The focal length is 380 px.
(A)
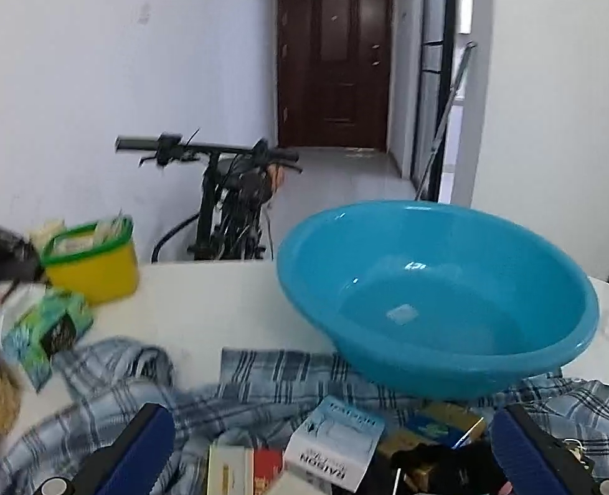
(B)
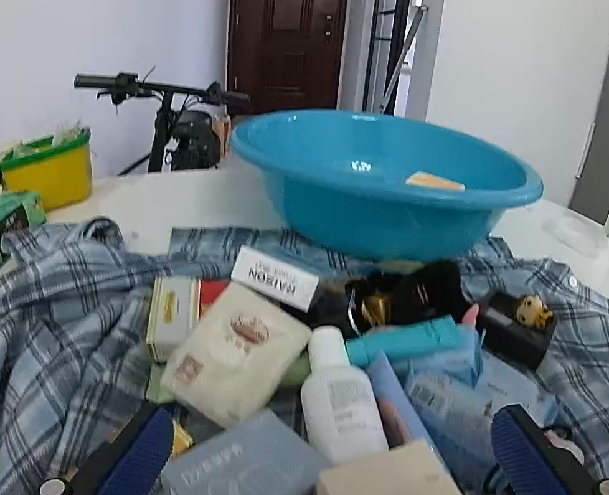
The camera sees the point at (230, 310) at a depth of 21.0 cm.
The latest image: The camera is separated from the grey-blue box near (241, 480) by 13.2 cm.
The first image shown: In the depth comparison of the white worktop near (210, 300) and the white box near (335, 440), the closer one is the white box.
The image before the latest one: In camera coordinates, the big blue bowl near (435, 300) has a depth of 46.0 cm.
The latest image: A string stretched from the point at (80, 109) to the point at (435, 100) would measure 134.7 cm.
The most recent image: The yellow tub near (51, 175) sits 41.5 cm from the camera.
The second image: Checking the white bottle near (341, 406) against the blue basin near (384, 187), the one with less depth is the white bottle.
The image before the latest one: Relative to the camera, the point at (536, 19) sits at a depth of 112.2 cm.
